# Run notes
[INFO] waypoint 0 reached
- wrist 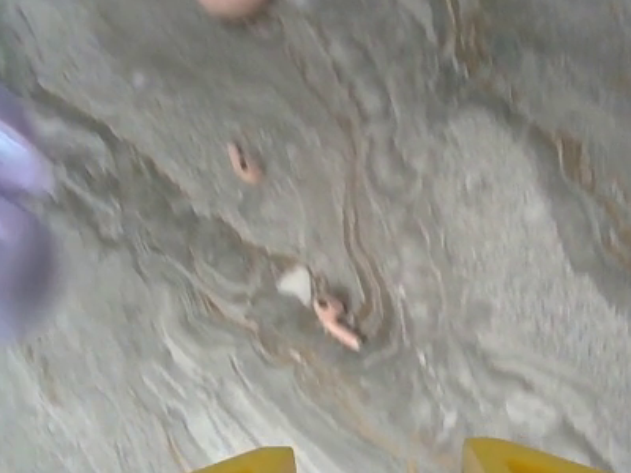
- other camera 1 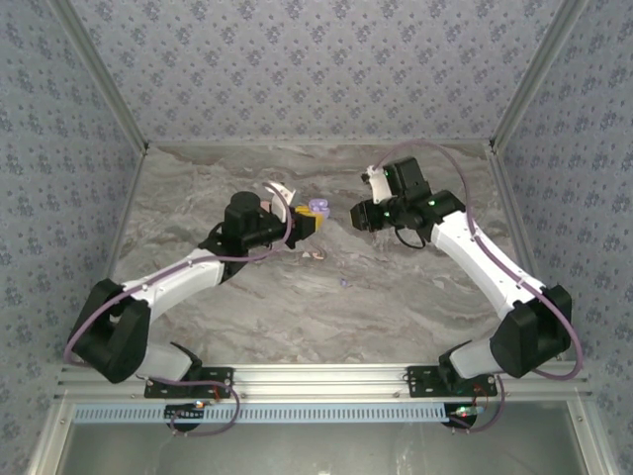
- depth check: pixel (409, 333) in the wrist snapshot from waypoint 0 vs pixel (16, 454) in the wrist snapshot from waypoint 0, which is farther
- pixel (16, 454) in the wrist snapshot from waypoint 0
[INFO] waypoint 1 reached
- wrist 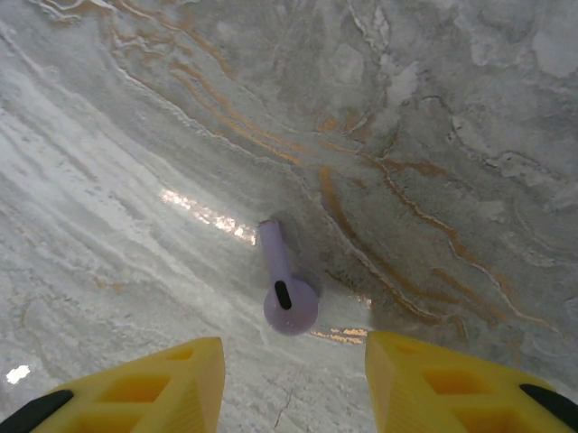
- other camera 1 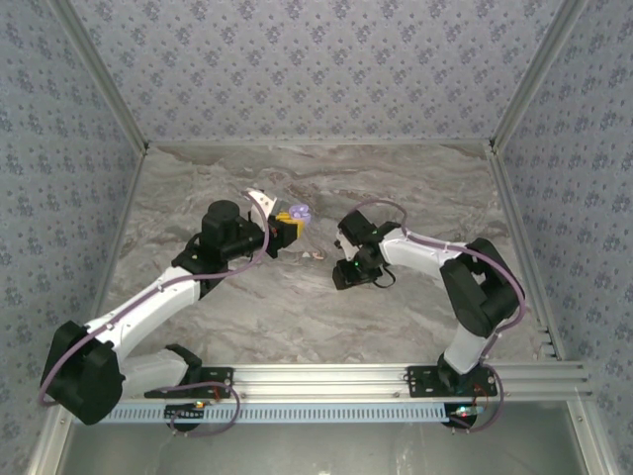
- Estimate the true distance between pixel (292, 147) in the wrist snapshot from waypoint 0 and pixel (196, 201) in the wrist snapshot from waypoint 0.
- 66 mm
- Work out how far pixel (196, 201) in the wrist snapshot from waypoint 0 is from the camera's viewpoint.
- 367 mm
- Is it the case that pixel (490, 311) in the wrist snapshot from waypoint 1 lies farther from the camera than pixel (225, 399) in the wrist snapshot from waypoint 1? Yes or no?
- no
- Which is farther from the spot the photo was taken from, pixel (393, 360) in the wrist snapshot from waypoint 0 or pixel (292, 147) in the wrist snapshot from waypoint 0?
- pixel (292, 147) in the wrist snapshot from waypoint 0
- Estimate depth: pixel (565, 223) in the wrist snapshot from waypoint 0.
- 279 mm
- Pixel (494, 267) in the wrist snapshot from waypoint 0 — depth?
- 289 mm
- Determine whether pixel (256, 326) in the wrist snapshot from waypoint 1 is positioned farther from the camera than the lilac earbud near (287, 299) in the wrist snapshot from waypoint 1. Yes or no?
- yes
